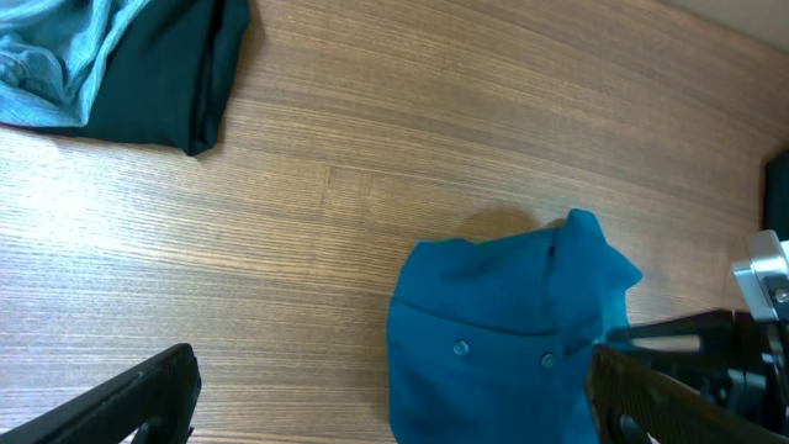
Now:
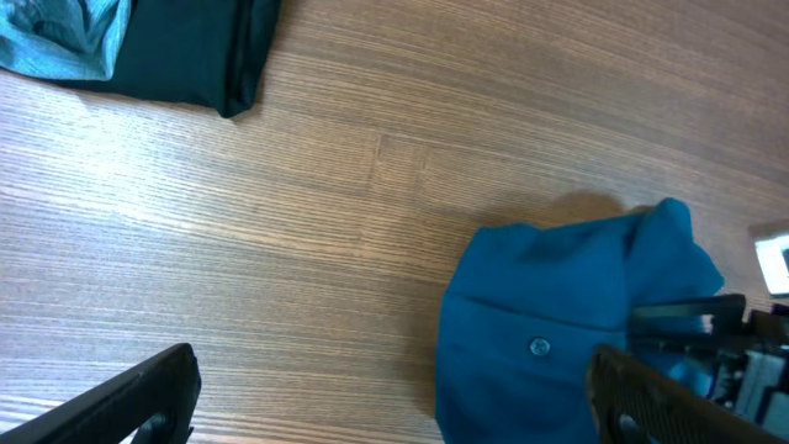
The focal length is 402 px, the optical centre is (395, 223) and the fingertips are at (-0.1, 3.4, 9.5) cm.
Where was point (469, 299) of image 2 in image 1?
[413, 305]
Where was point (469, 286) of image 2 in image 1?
[409, 295]
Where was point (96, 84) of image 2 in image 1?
[72, 130]
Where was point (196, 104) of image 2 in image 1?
[163, 145]
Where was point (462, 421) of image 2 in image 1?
[412, 421]
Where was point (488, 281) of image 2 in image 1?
[430, 289]
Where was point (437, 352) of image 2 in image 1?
[388, 358]
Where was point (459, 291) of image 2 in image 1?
[400, 300]
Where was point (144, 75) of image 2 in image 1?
[116, 121]
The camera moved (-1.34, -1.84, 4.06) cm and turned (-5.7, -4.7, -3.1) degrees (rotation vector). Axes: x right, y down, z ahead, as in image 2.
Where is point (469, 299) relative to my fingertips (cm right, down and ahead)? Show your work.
In image 1: (413, 305)
Lens distortion: small
Corrected for the turn = (413, 305) rotated by (5.7, 4.7, 3.1) degrees = (442, 266)
Disparity in y = 266 - 299 = -33 px
Pixels from centre = 266 - 223 = 43 px
Depth = (focal length · move down - pixels from centre · move ahead) / disparity = (402 · (-1.84) - 43 · 4.06) / (-33) = (-739.68 - 174.58) / (-33) = -914.26 / (-33) = 27.7 cm
Right of the camera = (x - centre x) · depth / focal length = (469 - 395) · 27.7 / 402 = 5.1 cm
Down from the camera = (y - centre y) · depth / focal length = (299 - 223) · 27.7 / 402 = 5.2 cm
From the fingertips = (right, down, depth) - fingertips = (5.1, 5.2, 27.7) - (-0.1, 3.4, 9.5) = (5.2, 1.8, 18.2) cm
Between the fingers? no
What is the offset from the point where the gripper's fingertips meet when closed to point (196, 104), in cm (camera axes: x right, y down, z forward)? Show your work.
In image 1: (163, 145)
Lens distortion: small
Corrected for the turn = (163, 145) rotated by (5.7, 4.7, 3.1) degrees = (205, 95)
Disparity in x = 205 - 196 = 9 px, too small to triangulate
Depth by eye ≈ 25.7 cm
Right of the camera = (x - centre x) · depth / focal length = (196 - 395) · 25.7 / 402 = -12.7 cm
Down from the camera = (y - centre y) · depth / focal length = (104 - 223) · 25.7 / 402 = -7.6 cm
From the fingertips = (right, down, depth) - fingertips = (-12.7, -7.6, 25.7) - (-0.1, 3.4, 9.5) = (-12.6, -11.0, 16.2) cm
Between the fingers? no
